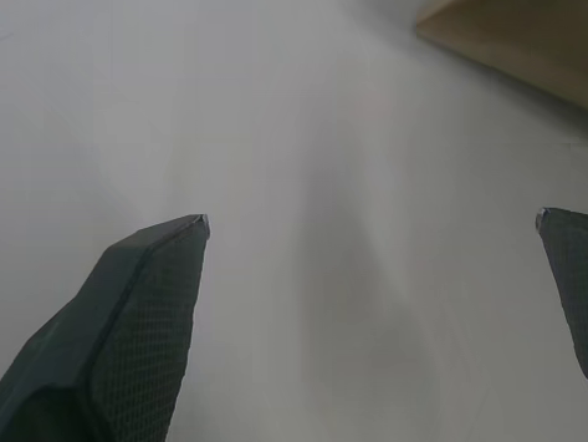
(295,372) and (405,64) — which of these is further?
(405,64)

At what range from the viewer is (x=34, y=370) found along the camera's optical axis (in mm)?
59

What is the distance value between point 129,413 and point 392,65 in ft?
0.534

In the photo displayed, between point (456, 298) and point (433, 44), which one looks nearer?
point (456, 298)

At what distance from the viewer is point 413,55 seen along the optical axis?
19.2 cm

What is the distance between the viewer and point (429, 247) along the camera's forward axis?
0.499ft

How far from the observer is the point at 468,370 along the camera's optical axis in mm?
132

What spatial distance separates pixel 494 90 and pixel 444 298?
0.085 metres

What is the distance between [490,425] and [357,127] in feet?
0.347

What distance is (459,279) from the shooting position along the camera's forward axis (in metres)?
0.145

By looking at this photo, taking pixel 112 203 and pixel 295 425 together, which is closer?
pixel 295 425

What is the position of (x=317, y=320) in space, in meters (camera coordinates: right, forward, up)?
(0.007, 0.146, -0.029)

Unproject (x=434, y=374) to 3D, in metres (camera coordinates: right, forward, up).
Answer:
(0.039, 0.134, -0.042)

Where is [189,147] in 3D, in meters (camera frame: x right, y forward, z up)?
(-0.037, 0.181, 0.027)

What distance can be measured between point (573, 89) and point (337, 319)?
0.120m

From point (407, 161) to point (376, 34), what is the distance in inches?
2.54

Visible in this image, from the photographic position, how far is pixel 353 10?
208 mm

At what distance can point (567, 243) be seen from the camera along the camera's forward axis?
3.39 inches

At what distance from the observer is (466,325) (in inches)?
5.43

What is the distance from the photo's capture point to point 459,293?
0.143 m
